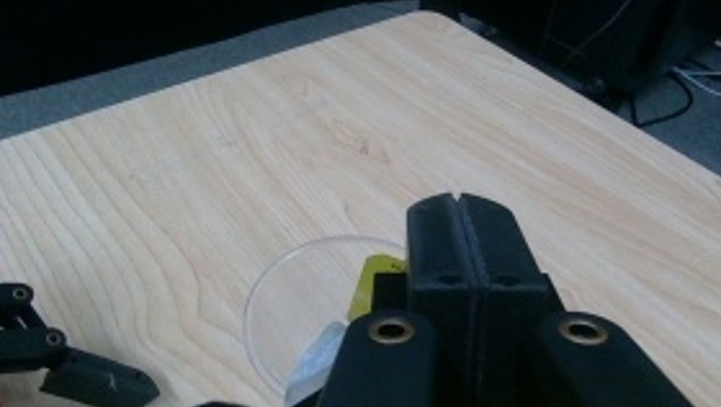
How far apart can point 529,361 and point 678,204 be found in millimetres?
359

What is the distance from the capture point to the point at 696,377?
0.909 feet

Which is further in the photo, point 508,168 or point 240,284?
point 508,168

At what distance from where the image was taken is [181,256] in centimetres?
31.8

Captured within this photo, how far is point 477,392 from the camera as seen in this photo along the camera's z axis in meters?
0.081

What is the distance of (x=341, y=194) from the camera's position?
0.362 metres

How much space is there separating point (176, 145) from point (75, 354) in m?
0.188

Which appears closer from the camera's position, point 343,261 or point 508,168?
point 343,261

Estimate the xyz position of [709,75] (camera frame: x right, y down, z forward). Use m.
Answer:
(1.125, -0.412, 1.734)

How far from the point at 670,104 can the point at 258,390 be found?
5.575ft

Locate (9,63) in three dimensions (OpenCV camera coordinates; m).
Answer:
(-0.776, -0.310, 1.297)

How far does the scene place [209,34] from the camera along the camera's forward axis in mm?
1533

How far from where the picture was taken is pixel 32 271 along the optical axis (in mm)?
305

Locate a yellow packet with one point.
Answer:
[366,284]

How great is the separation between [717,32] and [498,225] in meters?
2.072

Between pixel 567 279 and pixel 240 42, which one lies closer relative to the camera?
pixel 567 279

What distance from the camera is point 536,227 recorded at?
351 millimetres

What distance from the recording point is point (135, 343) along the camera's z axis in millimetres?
277
